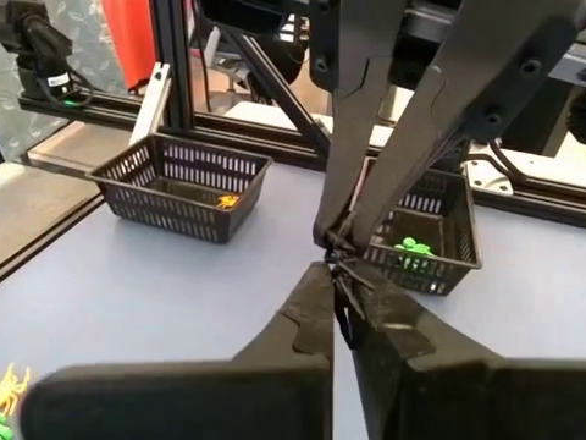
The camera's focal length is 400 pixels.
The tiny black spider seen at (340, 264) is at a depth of 10.3cm.
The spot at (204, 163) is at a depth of 44.8cm.
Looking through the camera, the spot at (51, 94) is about 60.0cm away.
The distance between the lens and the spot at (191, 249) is 38.4cm.
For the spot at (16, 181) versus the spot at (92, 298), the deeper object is the spot at (16, 181).
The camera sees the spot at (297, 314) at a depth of 7.4cm.
